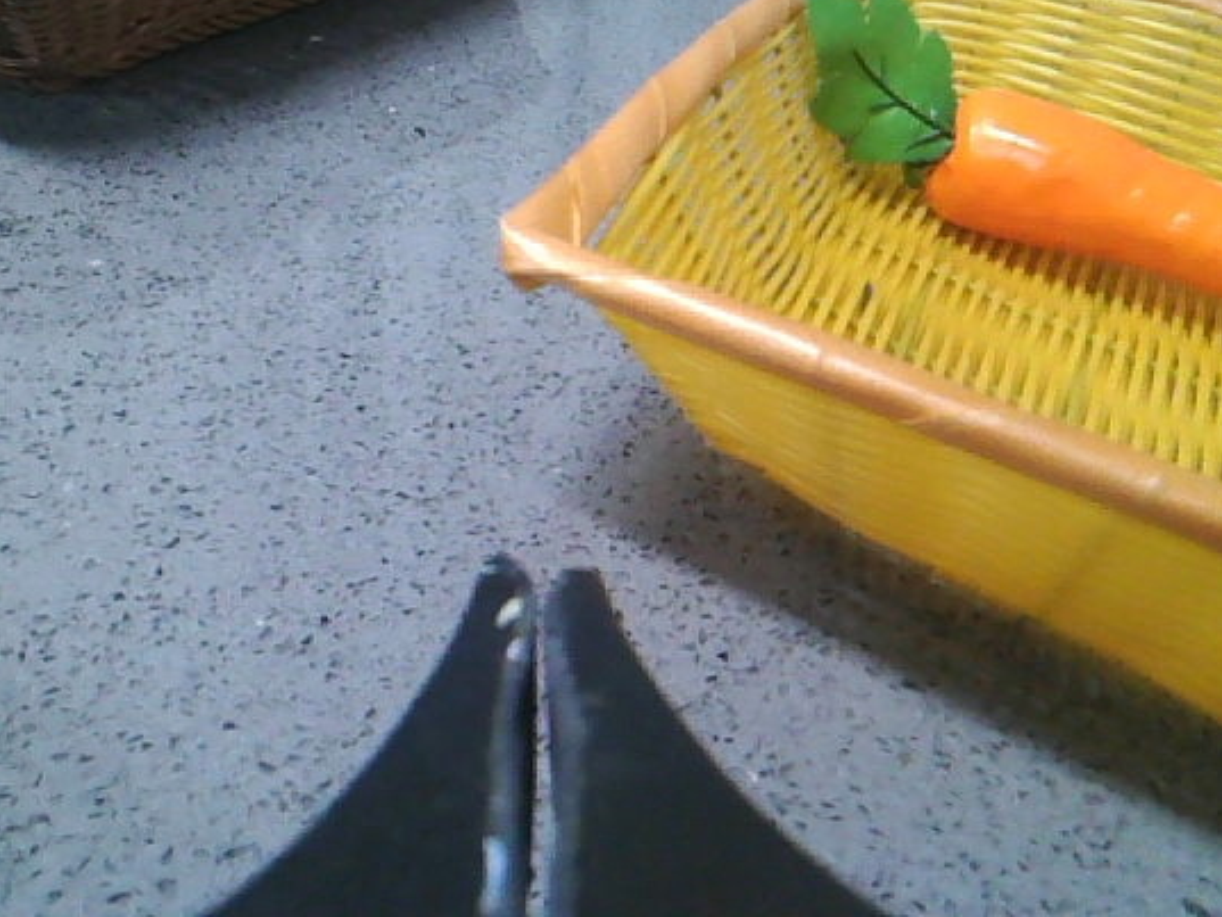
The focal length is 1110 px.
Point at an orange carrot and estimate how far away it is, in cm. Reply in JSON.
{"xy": [1034, 171], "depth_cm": 31.4}
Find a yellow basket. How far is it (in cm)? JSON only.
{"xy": [1022, 417], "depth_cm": 16.8}
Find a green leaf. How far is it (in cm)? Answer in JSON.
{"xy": [886, 80], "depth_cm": 33.5}
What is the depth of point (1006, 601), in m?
0.214
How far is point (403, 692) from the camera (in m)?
0.197
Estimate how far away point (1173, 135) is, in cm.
37.1
